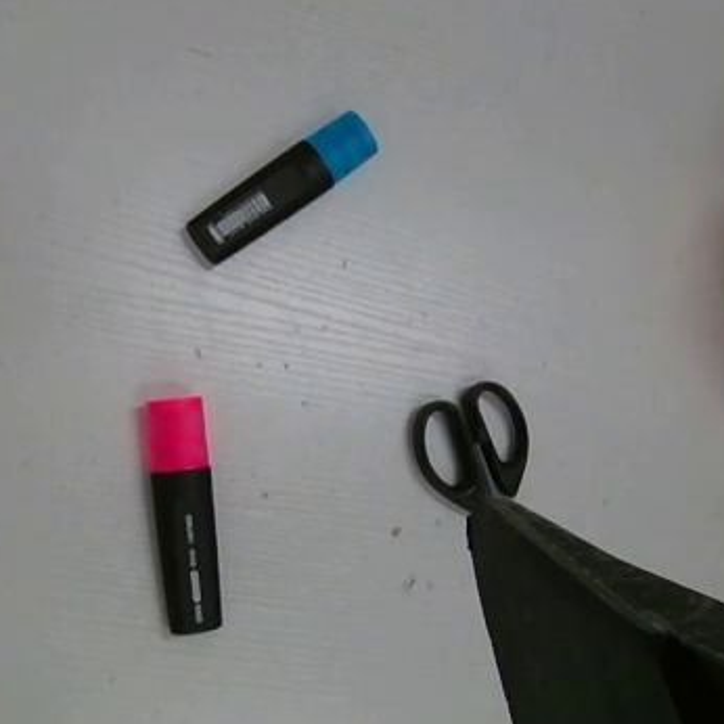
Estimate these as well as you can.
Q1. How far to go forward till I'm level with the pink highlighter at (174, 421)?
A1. 14.6 cm

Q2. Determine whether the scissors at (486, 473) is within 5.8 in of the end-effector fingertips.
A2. no

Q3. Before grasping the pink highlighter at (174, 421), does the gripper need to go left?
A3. yes

